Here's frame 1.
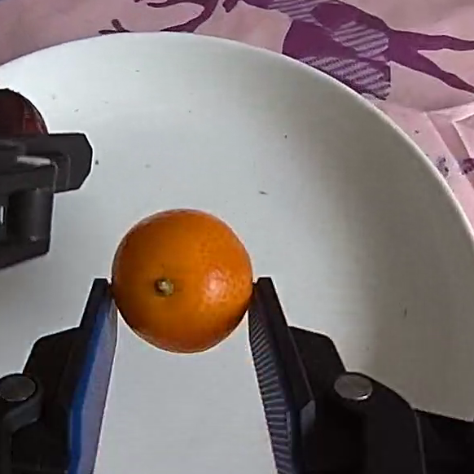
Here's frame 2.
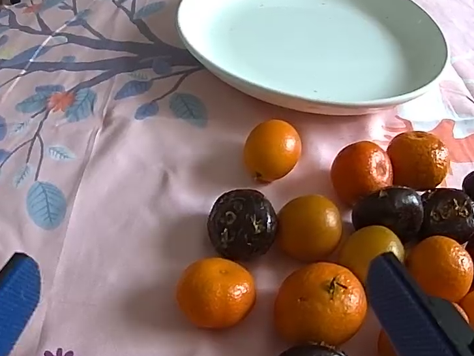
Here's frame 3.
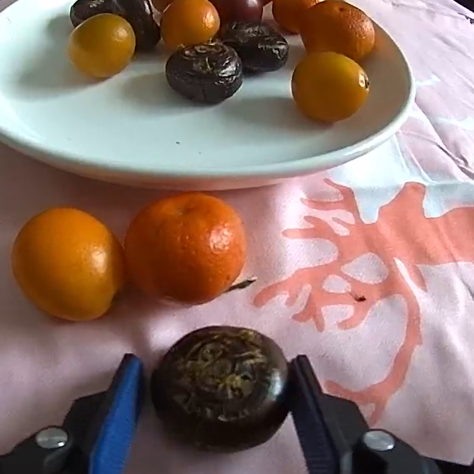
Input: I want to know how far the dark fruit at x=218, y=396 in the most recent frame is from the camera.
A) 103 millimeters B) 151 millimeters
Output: A
